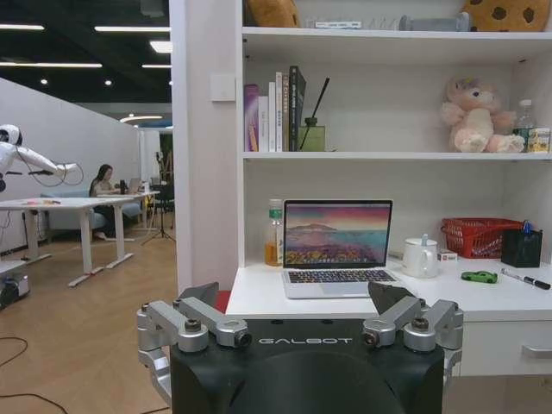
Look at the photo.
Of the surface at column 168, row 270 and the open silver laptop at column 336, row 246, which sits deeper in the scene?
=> the surface at column 168, row 270
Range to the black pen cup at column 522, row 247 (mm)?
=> approx. 1010mm
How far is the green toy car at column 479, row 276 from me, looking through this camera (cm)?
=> approx. 88.5cm
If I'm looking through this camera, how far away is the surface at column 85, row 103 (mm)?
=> approx. 6671mm
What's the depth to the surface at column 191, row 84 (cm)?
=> approx. 119.4cm
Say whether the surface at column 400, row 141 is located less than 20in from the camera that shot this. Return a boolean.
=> false
